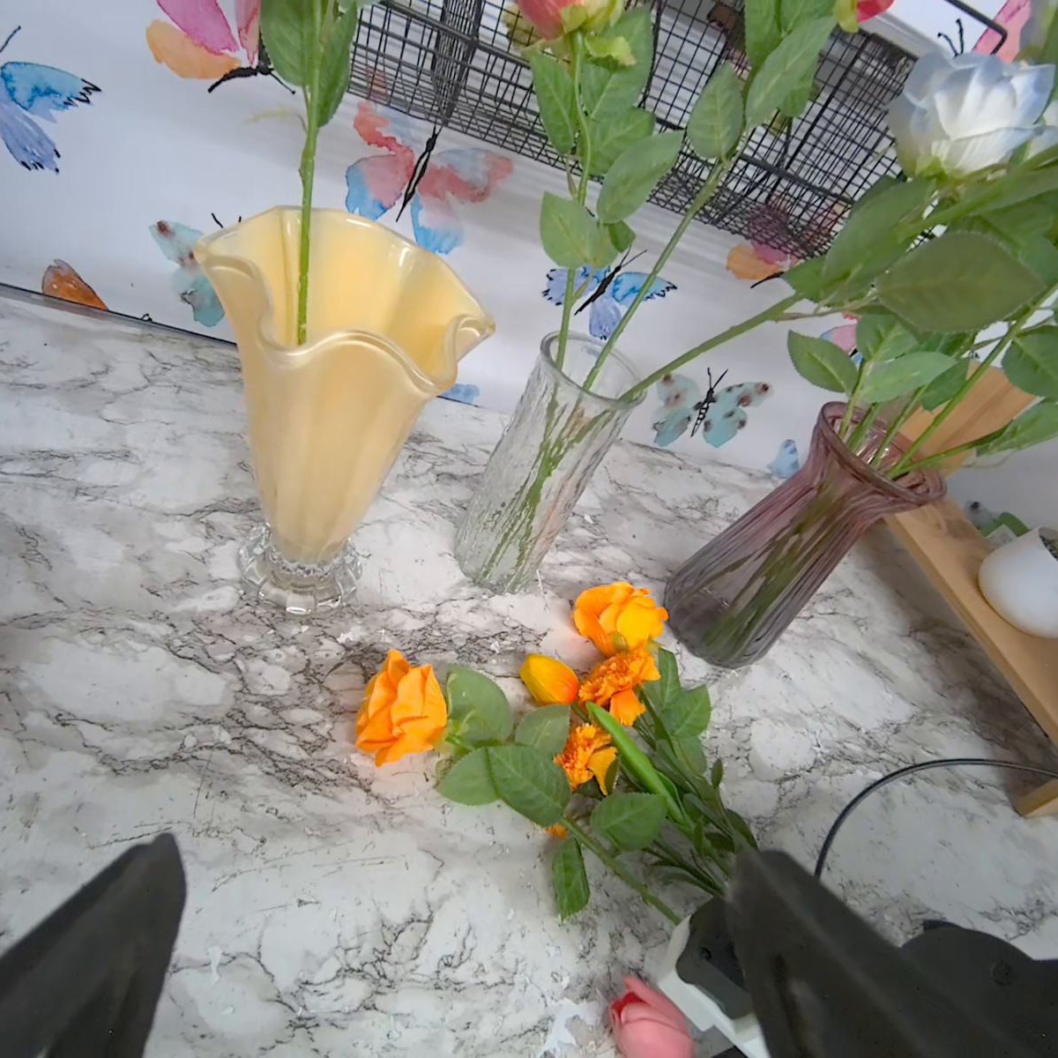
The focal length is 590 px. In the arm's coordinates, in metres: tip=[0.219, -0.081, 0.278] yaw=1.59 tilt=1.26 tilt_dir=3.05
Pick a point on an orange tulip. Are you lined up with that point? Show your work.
Orange tulip: at (548, 677)
Going straight down, the gripper lands: below the picture
Error right in the picture ≈ 0.150 m
Error up in the picture ≈ 0.201 m
Picture right, in the arm's axes = (cos(yaw), sin(yaw)) = (cos(1.59), sin(1.59)) = (-0.019, 1.000)
Picture up, in the arm's axes = (-sin(yaw), cos(yaw)) = (-1.000, -0.019)
Move = error right × picture right + error up × picture up = 0.150 × (-0.019, 1.000) + 0.201 × (-1.000, -0.019) = (-0.204, 0.146) m
Goal = tip + move = (0.219, -0.081) + (-0.204, 0.146) = (0.015, 0.065) m
Distance to move = √((-0.204)² + 0.146²) = 0.251 m
Lined up (within 0.02 m)? 0.251 ≥ 0.02, so no
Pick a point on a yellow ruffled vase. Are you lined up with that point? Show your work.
Yellow ruffled vase: at (337, 394)
Going straight down, the gripper lands: below the picture
Error right in the picture ≈ -0.036 m
Error up in the picture ≈ 0.213 m
Picture right, in the arm's axes = (cos(yaw), sin(yaw)) = (cos(1.59), sin(1.59)) = (-0.019, 1.000)
Picture up, in the arm's axes = (-sin(yaw), cos(yaw)) = (-1.000, -0.019)
Move = error right × picture right + error up × picture up = -0.036 × (-0.019, 1.000) + 0.213 × (-1.000, -0.019) = (-0.212, -0.040) m
Goal = tip + move = (0.219, -0.081) + (-0.212, -0.040) = (0.007, -0.121) m
Distance to move = √((-0.212)² + (-0.040)²) = 0.216 m
Lined up (within 0.02 m)? 0.216 ≥ 0.02, so no
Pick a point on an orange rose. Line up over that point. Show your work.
Orange rose: at (402, 718)
Going straight down, the gripper lands: below the picture
Error right in the picture ≈ 0.042 m
Error up in the picture ≈ 0.147 m
Picture right, in the arm's axes = (cos(yaw), sin(yaw)) = (cos(1.59), sin(1.59)) = (-0.019, 1.000)
Picture up, in the arm's axes = (-sin(yaw), cos(yaw)) = (-1.000, -0.019)
Move = error right × picture right + error up × picture up = 0.042 × (-0.019, 1.000) + 0.147 × (-1.000, -0.019) = (-0.148, 0.039) m
Goal = tip + move = (0.219, -0.081) + (-0.148, 0.039) = (0.071, -0.042) m
Distance to move = √((-0.148)² + 0.039²) = 0.153 m
Lined up already (within 0.02 m)? 0.153 ≥ 0.02, so no
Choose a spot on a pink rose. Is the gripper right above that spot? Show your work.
Pink rose: at (649, 1023)
Going straight down, the gripper lands: below the picture
Error right in the picture ≈ 0.189 m
Error up in the picture ≈ 0.017 m
Picture right, in the arm's axes = (cos(yaw), sin(yaw)) = (cos(1.59), sin(1.59)) = (-0.019, 1.000)
Picture up, in the arm's axes = (-sin(yaw), cos(yaw)) = (-1.000, -0.019)
Move = error right × picture right + error up × picture up = 0.189 × (-0.019, 1.000) + 0.017 × (-1.000, -0.019) = (-0.021, 0.189) m
Goal = tip + move = (0.219, -0.081) + (-0.021, 0.189) = (0.198, 0.108) m
Distance to move = √((-0.021)² + 0.189²) = 0.190 m
Lined up (within 0.02 m)? 0.190 ≥ 0.02, so no
